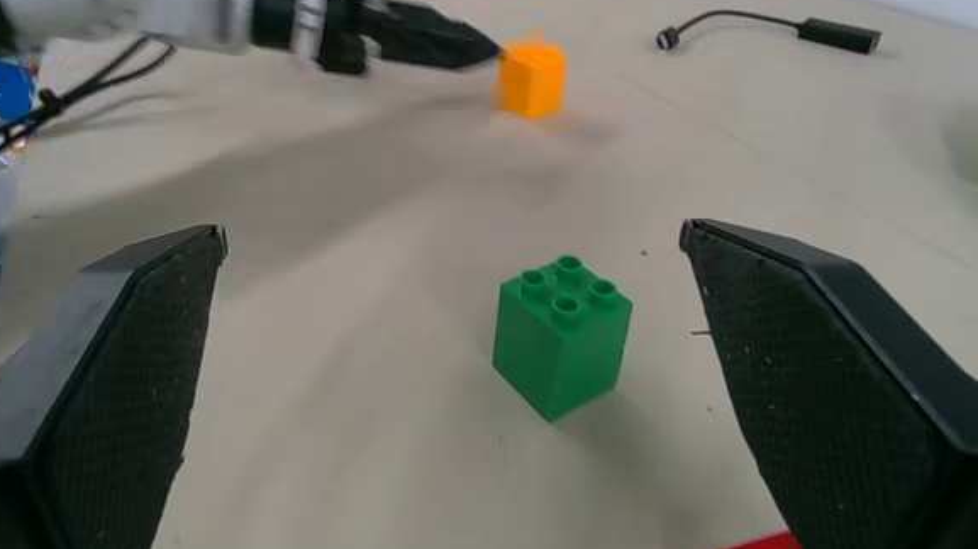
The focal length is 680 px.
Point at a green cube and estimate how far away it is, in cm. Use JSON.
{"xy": [563, 334], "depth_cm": 20.4}
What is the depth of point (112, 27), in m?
0.336
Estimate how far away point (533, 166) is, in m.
0.370
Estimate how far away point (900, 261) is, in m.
0.297
